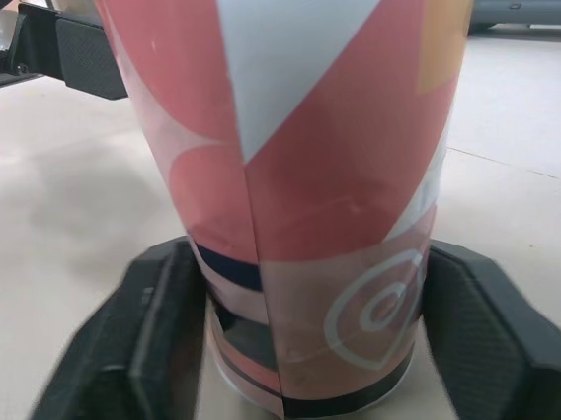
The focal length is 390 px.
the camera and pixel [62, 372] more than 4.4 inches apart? No.
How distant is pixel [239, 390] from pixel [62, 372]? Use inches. I'd say 1.9 inches.
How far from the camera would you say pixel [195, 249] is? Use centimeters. That's 7.5 centimeters.
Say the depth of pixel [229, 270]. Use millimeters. It's 69 millimeters away.
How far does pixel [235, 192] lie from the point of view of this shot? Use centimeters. Looks like 5.9 centimeters.
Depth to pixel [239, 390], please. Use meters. The depth is 0.097 meters.
